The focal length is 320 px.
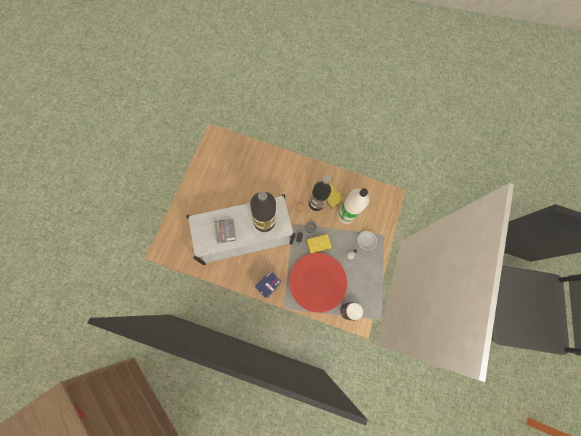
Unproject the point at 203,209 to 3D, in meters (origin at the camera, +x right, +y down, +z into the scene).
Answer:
(-0.405, -0.039, 1.500)

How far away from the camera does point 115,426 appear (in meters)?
1.53

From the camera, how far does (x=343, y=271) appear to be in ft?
4.71

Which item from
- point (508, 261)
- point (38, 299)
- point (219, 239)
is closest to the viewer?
point (219, 239)

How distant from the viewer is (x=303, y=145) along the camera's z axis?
2506 mm

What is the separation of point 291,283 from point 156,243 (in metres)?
0.63

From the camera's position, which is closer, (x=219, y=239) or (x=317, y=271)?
(x=219, y=239)

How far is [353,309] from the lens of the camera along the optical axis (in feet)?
4.25

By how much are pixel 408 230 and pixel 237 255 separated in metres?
1.44

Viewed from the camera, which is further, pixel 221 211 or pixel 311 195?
pixel 311 195

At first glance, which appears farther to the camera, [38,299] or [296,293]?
[38,299]

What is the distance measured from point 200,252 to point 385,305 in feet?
4.76

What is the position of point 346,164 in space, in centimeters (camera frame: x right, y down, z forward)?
(42.9, -41.3, 248.2)

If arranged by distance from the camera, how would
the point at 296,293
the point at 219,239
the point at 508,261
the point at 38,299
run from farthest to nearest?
the point at 508,261
the point at 38,299
the point at 296,293
the point at 219,239

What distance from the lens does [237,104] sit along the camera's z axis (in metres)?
2.57

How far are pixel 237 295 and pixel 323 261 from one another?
3.064 ft

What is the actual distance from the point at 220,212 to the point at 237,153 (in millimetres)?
403

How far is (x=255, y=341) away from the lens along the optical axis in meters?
2.09

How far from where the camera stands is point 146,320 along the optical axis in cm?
155.3

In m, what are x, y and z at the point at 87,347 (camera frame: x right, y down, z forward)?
(-1.280, 0.817, 2.025)

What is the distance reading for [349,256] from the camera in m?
1.44

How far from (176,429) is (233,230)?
1463 millimetres

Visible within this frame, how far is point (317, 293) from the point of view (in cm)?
141.8
